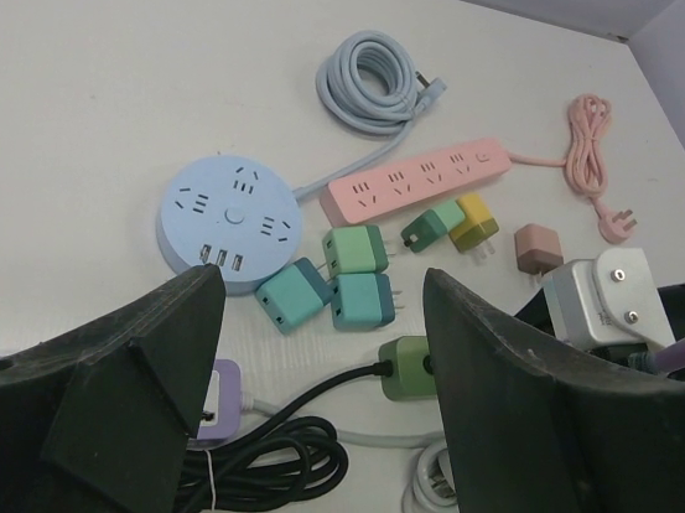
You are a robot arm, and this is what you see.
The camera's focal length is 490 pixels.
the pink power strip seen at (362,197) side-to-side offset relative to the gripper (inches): right by 1.0
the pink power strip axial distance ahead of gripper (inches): 8.0
